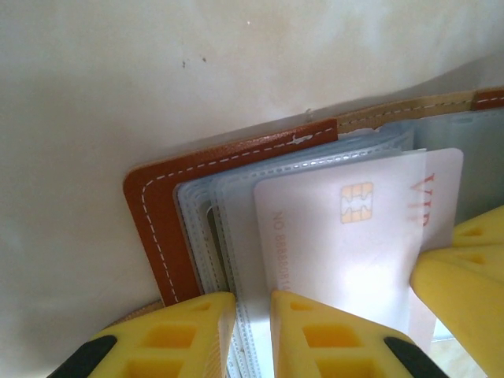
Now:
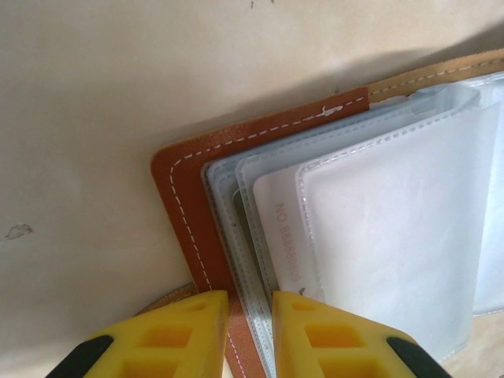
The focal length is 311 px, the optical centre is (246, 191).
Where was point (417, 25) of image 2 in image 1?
[354, 74]
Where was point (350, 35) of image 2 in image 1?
[287, 86]
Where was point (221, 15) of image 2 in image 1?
[154, 75]
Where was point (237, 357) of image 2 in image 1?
out of view
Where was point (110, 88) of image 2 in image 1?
[47, 147]
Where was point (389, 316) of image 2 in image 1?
hidden
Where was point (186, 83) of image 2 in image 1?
[123, 139]
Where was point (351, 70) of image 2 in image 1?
[290, 117]
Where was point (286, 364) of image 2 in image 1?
on the gripper
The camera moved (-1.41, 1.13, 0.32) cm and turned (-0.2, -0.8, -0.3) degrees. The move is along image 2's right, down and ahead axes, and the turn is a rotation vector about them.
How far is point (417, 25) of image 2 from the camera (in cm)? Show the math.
Same point in image 1: (354, 74)
Lens distortion: small
Corrected for the turn = (354, 74) rotated by (0.2, 0.8, 0.3) degrees = (360, 73)
Disparity in x = 360 - 417 = -57 px
Pixels from centre = 360 - 246 = 114 px
Depth = (focal length × move right - pixels from centre × move ahead) / disparity = (311 × (-1.41) - 114 × 0.32) / (-57) = (-438.51 - 36.48) / (-57) = -474.99 / (-57) = 8.3 cm
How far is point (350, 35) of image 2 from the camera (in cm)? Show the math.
Same point in image 1: (287, 86)
Lens distortion: small
Corrected for the turn = (287, 86) rotated by (0.2, 0.8, 0.3) degrees = (292, 85)
Disparity in x = 292 - 350 = -58 px
Pixels from centre = 292 - 246 = 46 px
Depth = (focal length × move right - pixels from centre × move ahead) / disparity = (311 × (-1.41) - 46 × 0.32) / (-58) = (-438.51 - 14.72) / (-58) = -453.23 / (-58) = 7.8 cm
